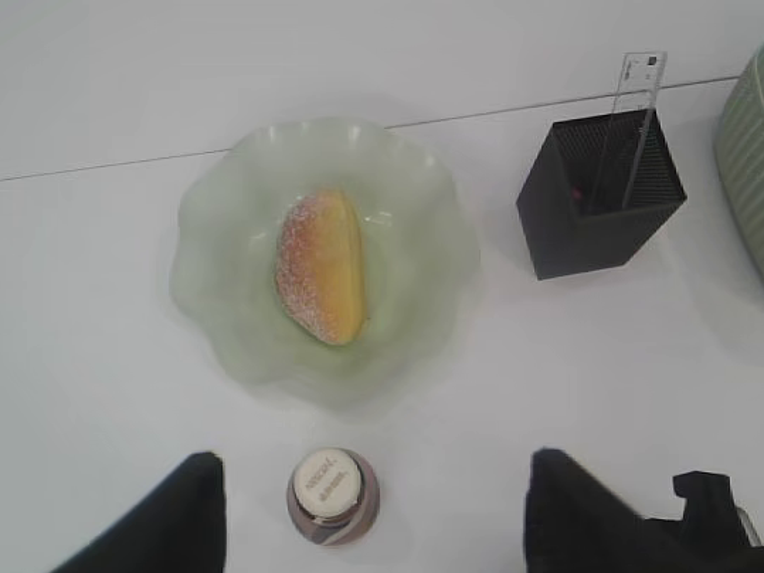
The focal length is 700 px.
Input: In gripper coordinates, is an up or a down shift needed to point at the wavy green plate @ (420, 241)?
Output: You'd move down.
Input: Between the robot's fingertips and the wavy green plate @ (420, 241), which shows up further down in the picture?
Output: The robot's fingertips are further down in the picture.
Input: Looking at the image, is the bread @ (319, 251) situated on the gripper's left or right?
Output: Left for the bread @ (319, 251).
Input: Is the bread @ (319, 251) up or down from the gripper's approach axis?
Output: It's down.
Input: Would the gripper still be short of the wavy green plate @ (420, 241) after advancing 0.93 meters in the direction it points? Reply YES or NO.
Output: NO
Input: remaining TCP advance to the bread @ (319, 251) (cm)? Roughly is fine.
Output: Still 37 centimeters.
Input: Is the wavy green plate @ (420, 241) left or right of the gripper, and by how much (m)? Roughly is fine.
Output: Maybe 0.04 meters right.
